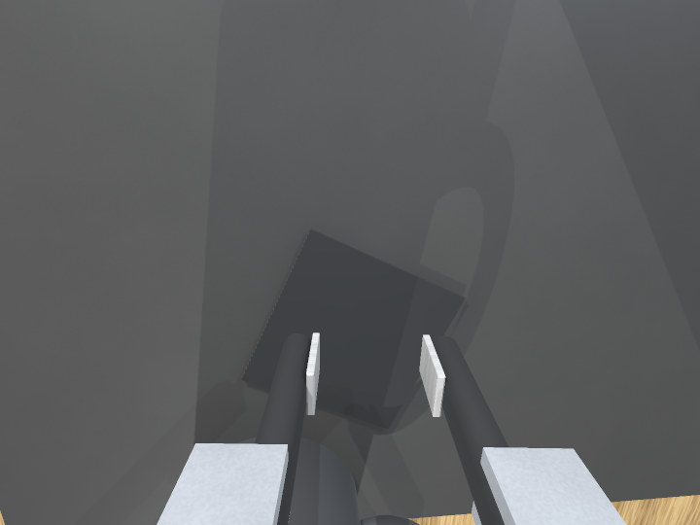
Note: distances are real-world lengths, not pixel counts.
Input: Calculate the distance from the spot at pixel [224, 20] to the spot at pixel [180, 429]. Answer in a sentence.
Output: The spot at pixel [224, 20] and the spot at pixel [180, 429] are 167 mm apart.
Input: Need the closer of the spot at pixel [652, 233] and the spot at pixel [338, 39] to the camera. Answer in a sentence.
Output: Comparing the spot at pixel [652, 233] and the spot at pixel [338, 39], the smaller distance from the camera belongs to the spot at pixel [338, 39].
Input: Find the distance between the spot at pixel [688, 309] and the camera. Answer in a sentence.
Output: The spot at pixel [688, 309] is at a depth of 184 mm.
